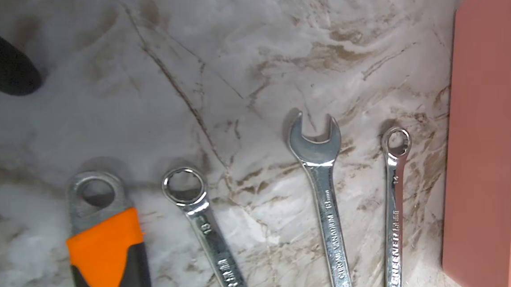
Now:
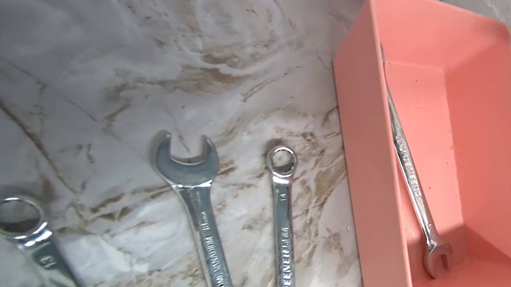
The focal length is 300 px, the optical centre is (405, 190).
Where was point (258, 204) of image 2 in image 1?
[372, 185]
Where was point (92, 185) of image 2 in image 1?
[238, 159]
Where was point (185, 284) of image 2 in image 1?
[308, 258]
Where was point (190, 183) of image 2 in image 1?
[316, 162]
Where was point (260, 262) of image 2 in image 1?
[371, 243]
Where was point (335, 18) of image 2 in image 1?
out of view
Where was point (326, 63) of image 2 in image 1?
[441, 38]
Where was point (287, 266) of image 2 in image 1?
[396, 249]
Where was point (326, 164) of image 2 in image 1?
[435, 147]
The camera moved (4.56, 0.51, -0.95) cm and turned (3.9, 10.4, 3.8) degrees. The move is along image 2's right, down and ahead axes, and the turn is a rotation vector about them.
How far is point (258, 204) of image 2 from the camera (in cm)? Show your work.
In image 1: (372, 185)
Lens distortion: small
Corrected for the turn = (372, 185) rotated by (-3.9, -10.4, -3.8) degrees = (315, 210)
Disparity in x = 315 − 258 = 57 px
Pixels from centre = 315 − 405 = -90 px
Depth = (focal length × move right − pixels from centre × move ahead) ÷ disparity = (300 × 4.56 − (-90) × (-0.95)) ÷ 57 = (1368 − 85.5) ÷ 57 = 1282.5 ÷ 57 = 22.5 cm
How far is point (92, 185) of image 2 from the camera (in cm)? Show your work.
In image 1: (238, 159)
Lens distortion: small
Corrected for the turn = (238, 159) rotated by (-3.9, -10.4, -3.8) degrees = (157, 191)
Disparity in x = 157 − 92 = 65 px
Pixels from centre = 157 − 405 = -248 px
Depth = (focal length × move right − pixels from centre × move ahead) ÷ disparity = (300 × 4.56 − (-248) × (-0.95)) ÷ 65 = (1368 − 235.6) ÷ 65 = 1132.4 ÷ 65 = 17.4 cm
